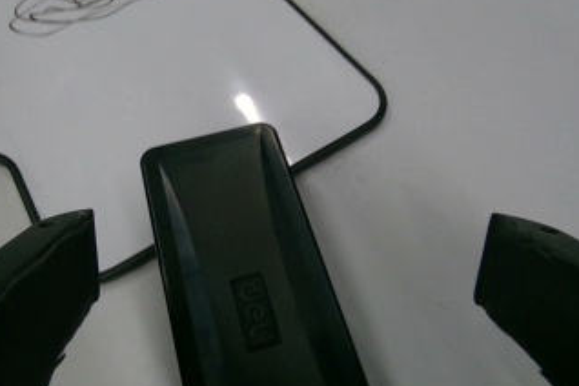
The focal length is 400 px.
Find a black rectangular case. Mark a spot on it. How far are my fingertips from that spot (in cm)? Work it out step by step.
Where the fingertips would meet: at (276, 215), depth ~ 11.2 cm
Black rectangular case: at (266, 352), depth ~ 10.9 cm
Forward = object depth - fingertip depth = 10.9 - 11.2 = -0.3 cm
Right of the fingertips ~ -0.3 cm
Down from the fingertips ~ 3.7 cm
Total distance = sqrt(forward**2 + right**2 + down**2) = sqrt((-0.3)**2 + (-0.3)**2 + 3.7**2) = 3.7 cm
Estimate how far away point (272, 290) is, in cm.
11.6
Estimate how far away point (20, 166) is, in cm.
17.1
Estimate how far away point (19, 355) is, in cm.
6.3
